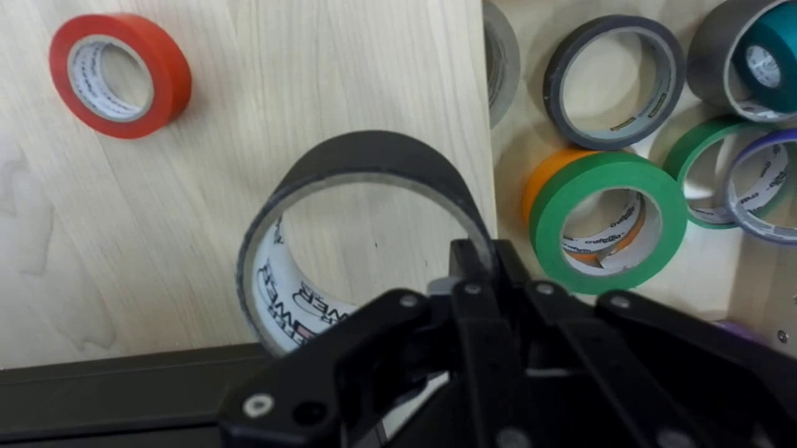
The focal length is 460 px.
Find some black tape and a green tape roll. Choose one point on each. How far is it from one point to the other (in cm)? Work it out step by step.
Black tape: at (610, 139), depth: about 35.1 cm
Green tape roll: at (604, 172), depth: about 33.4 cm
Offset in the image plane: about 3.0 cm
Depth offset = 35.1 - 33.4 = 1.7 cm
Distance = sqrt(offset in the image plane^2 + depth offset^2) = sqrt(3.0^2 + 1.7^2) = 3.4 cm
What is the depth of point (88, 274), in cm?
26.7
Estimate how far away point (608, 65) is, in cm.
34.7
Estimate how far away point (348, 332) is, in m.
0.107
